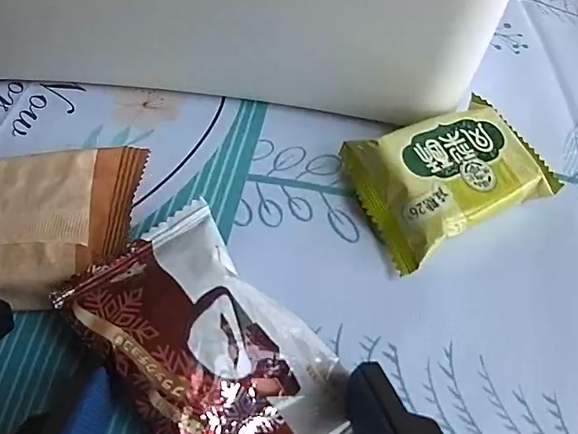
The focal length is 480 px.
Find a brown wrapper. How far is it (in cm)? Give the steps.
Pixel: (238, 390)
Endpoints: (145, 424), (287, 311)
Span in pixels = sqrt((287 - 145)**2 + (424 - 311)**2) = 181 px
Physical span ~ 4.5 cm
Depth = focal length * physical span / span in pixels = 480 * 4.5 / 181 = 11.9 cm
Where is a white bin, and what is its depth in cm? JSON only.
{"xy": [368, 11], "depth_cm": 12.7}
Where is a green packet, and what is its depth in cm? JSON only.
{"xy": [434, 177], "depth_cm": 13.8}
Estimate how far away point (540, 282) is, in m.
0.14
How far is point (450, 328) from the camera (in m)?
0.13
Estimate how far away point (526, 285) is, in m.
0.14
